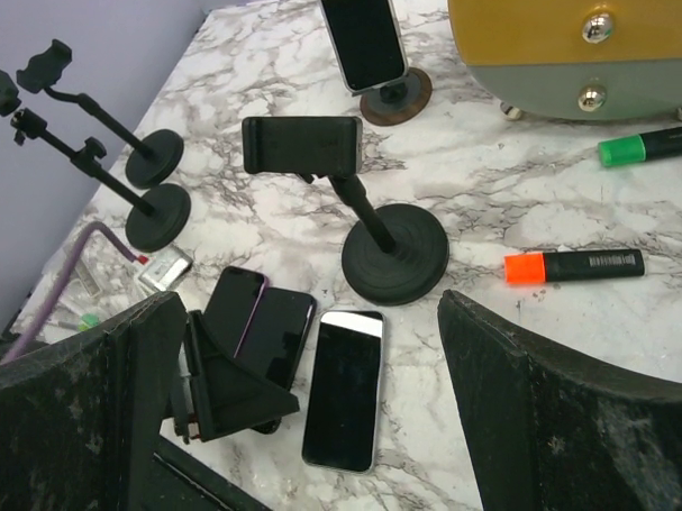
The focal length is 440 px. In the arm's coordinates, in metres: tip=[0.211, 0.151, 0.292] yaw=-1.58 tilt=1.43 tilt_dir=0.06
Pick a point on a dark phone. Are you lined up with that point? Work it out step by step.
Dark phone: at (234, 302)
Where the gripper would land, going straight down: (458, 425)
Gap right in the picture ~ -0.231 m
Gap up in the picture ~ 0.149 m
Picture right, in the arm's axes = (cos(yaw), sin(yaw)) = (cos(-1.58), sin(-1.58)) = (-0.009, -1.000)
Picture up, in the arm's axes = (-sin(yaw), cos(yaw)) = (1.000, -0.009)
Move = gap right * picture right + gap up * picture up = -0.231 * (-0.009, -1.000) + 0.149 * (1.000, -0.009) = (0.151, 0.230) m
Goal = tip + move = (0.211, 0.151) + (0.151, 0.230) = (0.362, 0.381) m
Length of the move = sqrt(0.151**2 + 0.230**2) = 0.275 m
Lined up (within 0.02 m)? 0.275 >= 0.02, so no
